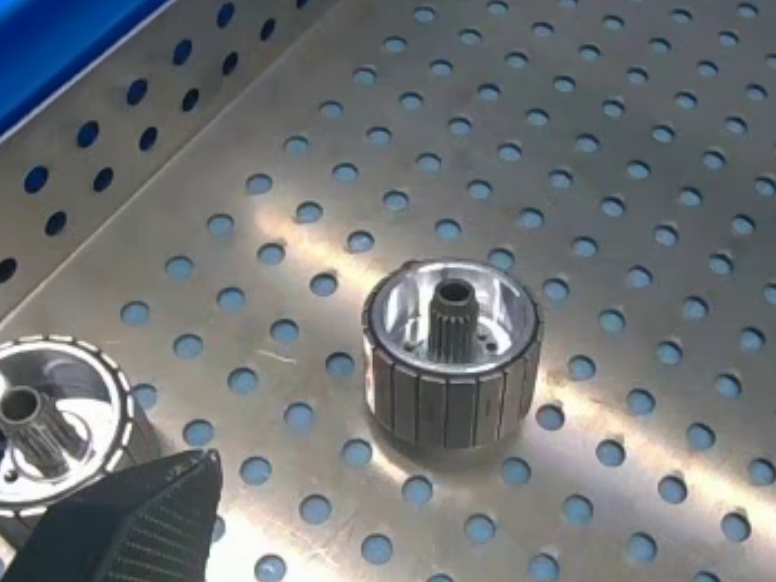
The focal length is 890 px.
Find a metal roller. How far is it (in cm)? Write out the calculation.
Position in the image: (449, 322)
Edges: (451, 259), (451, 447)
Size in the image = 447 - 259 = 188 px
True size ~ 4.4 cm
Distance = focal length * true size / size in the image = 890 * 4.4 / 188 = 20.8 cm
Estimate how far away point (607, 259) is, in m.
0.24
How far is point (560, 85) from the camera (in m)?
0.27
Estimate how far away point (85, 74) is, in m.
0.19
